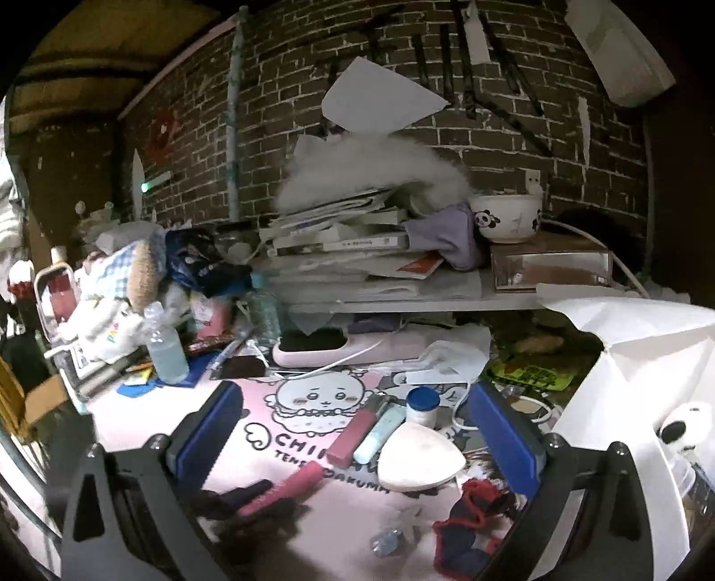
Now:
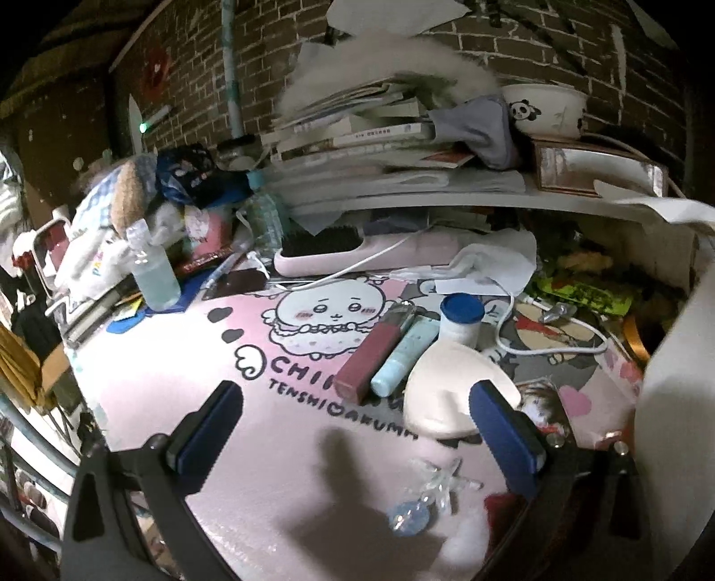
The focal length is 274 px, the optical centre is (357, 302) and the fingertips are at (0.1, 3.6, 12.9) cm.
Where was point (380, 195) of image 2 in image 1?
[362, 302]
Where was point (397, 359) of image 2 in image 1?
[373, 437]
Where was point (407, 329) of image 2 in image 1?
[382, 413]
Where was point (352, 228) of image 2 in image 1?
[339, 329]
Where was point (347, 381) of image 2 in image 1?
[336, 452]
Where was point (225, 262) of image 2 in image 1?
[228, 347]
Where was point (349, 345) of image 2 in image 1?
[337, 426]
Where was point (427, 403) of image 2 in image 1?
[396, 466]
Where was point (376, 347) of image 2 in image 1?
[358, 427]
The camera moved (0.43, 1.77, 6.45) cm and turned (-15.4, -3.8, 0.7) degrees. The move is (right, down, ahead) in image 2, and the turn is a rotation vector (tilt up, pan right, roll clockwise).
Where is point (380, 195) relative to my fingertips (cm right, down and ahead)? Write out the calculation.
In image 1: (362, 302)
Lens distortion: too large to triangulate
Depth ≈ 26.7 cm
Right of the camera ≈ 2.4 cm
Down from the camera ≈ -11.1 cm
From the fingertips = (right, down, depth) − fingertips = (2.4, -11.1, 26.7) − (0.1, 3.6, 12.9) = (2.3, -14.7, 13.8) cm
Is that point where the fingertips would close? no
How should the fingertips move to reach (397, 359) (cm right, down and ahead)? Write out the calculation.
In image 1: (373, 437)
Lens distortion: small
Corrected for the turn = (373, 437) rotated by (15.4, 3.8, -0.7) degrees = (390, 355)
Shift in x = 390 − 397 = -7 px, too small to triangulate
Depth ≈ 16.9 cm
Right of the camera = (x − centre x) × depth ÷ focal length = (397 − 357) × 16.9 ÷ 274 = 2.5 cm
Down from the camera = (y − centre y) × depth ÷ focal length = (359 − 302) × 16.9 ÷ 274 = 3.5 cm
From the fingertips = (right, down, depth) − fingertips = (2.5, 3.5, 16.9) − (0.1, 3.6, 12.9) = (2.4, -0.1, 4.0) cm
Is that point where the fingertips would close? no
